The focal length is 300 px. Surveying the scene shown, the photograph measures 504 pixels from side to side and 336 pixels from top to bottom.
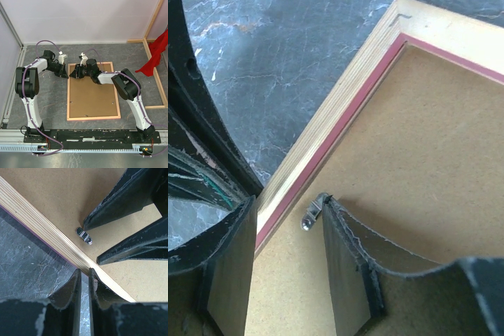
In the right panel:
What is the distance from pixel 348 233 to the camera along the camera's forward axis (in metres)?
0.096

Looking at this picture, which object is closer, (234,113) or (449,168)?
(449,168)

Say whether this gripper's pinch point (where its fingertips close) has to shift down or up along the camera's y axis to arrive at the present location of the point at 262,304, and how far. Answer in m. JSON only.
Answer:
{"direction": "down", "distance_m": 0.059}

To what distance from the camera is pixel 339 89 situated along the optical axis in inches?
6.07

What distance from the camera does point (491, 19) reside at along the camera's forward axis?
0.472 ft

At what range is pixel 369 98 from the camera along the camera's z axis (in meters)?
0.154

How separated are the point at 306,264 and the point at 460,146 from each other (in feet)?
0.300

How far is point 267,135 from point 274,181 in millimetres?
49

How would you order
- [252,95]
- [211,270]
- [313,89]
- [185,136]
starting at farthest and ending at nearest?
[252,95]
[313,89]
[185,136]
[211,270]

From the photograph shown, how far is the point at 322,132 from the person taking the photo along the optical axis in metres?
0.155

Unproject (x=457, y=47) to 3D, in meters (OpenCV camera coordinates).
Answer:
(0.050, -0.050, 0.134)

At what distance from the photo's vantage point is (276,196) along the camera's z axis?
163 mm

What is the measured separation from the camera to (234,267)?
8.5 cm

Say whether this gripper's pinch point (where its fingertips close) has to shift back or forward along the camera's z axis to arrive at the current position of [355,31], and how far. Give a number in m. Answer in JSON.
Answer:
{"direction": "forward", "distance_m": 0.033}

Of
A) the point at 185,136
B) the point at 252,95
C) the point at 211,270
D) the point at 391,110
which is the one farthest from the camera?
the point at 252,95

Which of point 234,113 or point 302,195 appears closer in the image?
point 302,195

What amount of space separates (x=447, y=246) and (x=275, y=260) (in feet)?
0.288

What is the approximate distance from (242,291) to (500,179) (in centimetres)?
10.5

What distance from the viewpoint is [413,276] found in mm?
44

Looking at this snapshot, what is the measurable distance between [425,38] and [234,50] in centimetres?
16.3

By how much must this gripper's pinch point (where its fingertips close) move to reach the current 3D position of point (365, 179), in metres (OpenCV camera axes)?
(0.037, -0.012, 0.003)

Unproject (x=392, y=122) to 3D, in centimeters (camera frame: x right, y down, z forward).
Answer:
(2.6, -2.1, 14.6)

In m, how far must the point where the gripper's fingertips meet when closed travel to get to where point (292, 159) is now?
0.026

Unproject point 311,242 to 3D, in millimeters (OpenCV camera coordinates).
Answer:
(-13, 39, 157)

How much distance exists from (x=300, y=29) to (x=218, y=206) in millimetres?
131

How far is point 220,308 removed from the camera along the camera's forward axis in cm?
6.8

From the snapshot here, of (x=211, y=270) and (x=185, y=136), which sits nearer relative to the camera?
(x=211, y=270)
